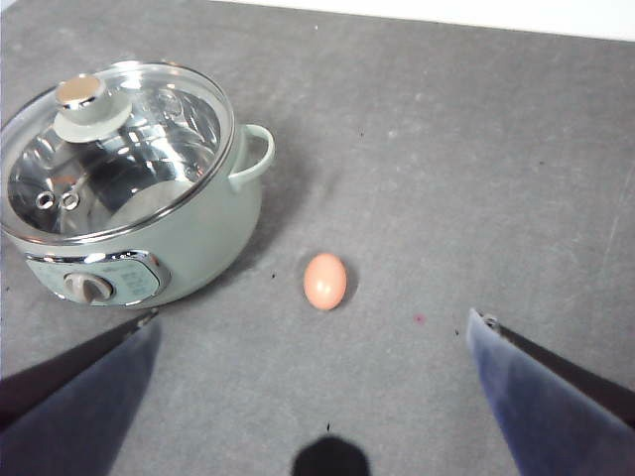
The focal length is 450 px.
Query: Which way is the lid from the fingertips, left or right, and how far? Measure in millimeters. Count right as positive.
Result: -239
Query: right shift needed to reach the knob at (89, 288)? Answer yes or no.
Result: No.
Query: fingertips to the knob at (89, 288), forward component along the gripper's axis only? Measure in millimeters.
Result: 230
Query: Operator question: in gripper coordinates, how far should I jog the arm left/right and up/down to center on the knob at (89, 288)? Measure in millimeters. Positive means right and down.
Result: -202, 109
